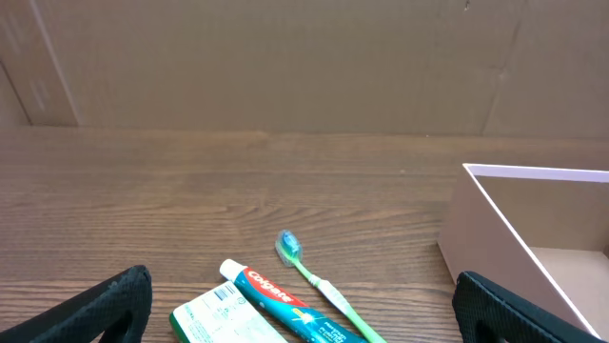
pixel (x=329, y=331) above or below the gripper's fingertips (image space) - Below.
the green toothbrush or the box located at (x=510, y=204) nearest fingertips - The green toothbrush.
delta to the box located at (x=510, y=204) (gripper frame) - Right by 0.217 m; down by 0.100 m; forward by 0.205 m.
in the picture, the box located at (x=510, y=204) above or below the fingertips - Above.
